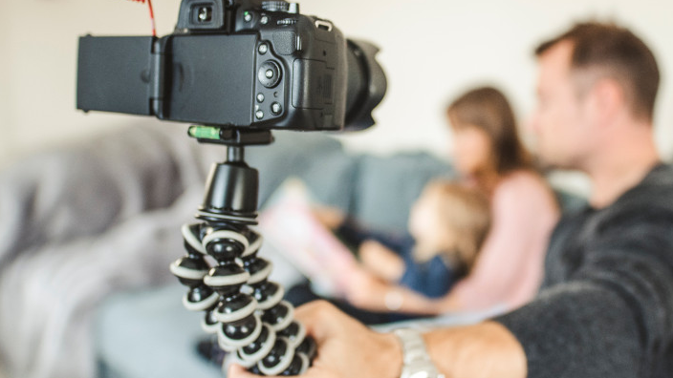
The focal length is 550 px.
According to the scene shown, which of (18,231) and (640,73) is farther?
(18,231)

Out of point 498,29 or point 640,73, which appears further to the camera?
point 498,29

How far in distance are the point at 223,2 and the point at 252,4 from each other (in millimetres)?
21

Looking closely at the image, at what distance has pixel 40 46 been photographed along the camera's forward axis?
218 centimetres

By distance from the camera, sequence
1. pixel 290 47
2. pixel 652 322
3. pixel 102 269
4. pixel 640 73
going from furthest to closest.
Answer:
pixel 102 269
pixel 640 73
pixel 652 322
pixel 290 47

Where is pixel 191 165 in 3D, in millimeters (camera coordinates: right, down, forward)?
(-562, -100, 2319)

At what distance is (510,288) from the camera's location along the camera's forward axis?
61.2 inches

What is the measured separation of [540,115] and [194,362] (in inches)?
42.1

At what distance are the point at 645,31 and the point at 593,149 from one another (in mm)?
904

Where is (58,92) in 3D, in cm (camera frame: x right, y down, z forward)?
(-95, -34, 207)

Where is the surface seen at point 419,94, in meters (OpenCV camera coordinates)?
(0.36, -0.40, 2.33)

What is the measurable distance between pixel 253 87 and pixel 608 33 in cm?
86

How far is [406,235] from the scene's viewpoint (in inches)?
78.1

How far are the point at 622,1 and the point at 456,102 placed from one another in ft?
2.14

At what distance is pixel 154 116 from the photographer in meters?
0.44

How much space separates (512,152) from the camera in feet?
5.61

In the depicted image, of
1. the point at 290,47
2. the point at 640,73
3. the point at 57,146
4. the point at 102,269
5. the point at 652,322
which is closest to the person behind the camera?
the point at 290,47

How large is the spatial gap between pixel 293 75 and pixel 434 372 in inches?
11.2

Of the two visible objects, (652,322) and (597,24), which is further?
(597,24)

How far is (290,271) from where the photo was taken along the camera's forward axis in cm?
159

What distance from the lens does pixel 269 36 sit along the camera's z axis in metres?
0.39

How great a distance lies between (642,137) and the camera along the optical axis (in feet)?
3.23

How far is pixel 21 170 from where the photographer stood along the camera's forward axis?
2156 millimetres
